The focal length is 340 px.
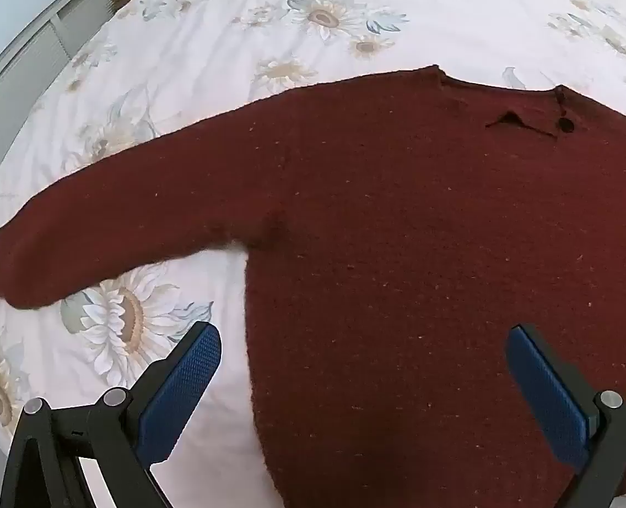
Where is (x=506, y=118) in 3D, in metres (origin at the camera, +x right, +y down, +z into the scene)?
(0.195, -0.138, 0.286)

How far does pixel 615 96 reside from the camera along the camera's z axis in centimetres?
28.5

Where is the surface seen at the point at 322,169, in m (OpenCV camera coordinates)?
(0.007, -0.073, 0.291)

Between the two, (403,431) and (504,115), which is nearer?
(403,431)

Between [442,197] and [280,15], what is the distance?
17.36 inches

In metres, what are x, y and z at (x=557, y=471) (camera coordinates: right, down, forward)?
(0.166, 0.165, 0.159)

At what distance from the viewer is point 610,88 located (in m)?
0.292

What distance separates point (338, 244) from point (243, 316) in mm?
92

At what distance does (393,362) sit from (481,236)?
120 millimetres

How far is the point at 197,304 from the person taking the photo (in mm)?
263

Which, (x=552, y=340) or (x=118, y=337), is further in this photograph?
(x=118, y=337)

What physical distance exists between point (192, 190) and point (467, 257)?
0.244 m

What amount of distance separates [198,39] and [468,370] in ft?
1.953

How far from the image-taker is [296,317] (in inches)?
9.65

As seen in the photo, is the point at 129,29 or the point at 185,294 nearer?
the point at 185,294

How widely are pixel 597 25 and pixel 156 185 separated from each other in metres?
0.804

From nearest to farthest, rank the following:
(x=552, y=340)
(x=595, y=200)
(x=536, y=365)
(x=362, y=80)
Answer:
(x=536, y=365) → (x=552, y=340) → (x=595, y=200) → (x=362, y=80)

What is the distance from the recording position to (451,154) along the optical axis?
0.278 m

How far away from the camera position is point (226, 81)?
0.401 metres

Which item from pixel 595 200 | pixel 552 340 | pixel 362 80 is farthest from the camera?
pixel 362 80

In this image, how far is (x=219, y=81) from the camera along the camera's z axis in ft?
1.321

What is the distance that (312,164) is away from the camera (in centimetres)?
29.5

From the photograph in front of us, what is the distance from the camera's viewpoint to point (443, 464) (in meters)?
0.187
